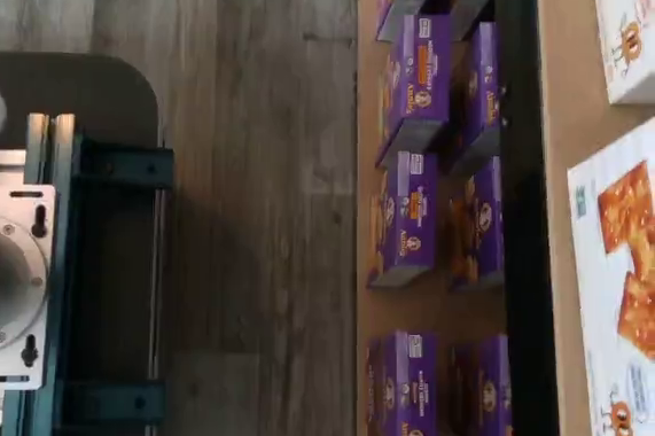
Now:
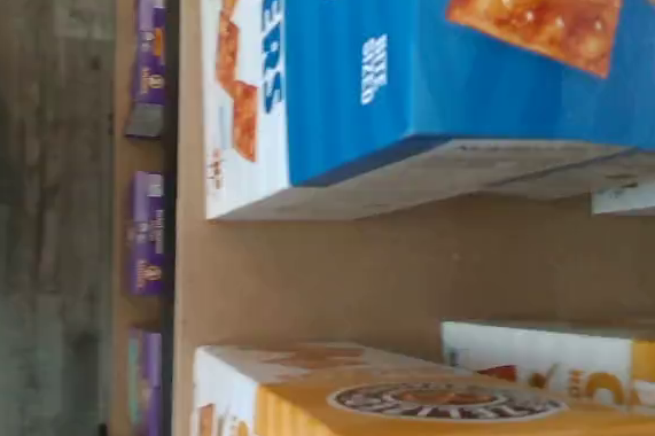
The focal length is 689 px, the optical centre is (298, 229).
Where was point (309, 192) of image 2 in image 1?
out of view
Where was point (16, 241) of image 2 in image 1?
[267, 389]
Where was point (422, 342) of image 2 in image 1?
out of view
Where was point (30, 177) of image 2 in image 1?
[279, 326]
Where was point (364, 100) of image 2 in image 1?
out of view
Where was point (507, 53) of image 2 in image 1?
out of view
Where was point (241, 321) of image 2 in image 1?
out of view
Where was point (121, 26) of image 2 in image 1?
[362, 184]
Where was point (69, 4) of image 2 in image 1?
[313, 165]
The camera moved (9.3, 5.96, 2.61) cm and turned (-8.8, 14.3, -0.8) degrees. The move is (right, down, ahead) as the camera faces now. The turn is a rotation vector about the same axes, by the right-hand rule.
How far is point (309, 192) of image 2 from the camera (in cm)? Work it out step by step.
Same point in image 1: out of view, so can't triangulate
Estimated depth ≈ 21.7 cm
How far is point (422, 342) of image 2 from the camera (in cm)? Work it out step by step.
Same point in image 1: out of view, so can't triangulate
Estimated depth ≈ 35.7 cm
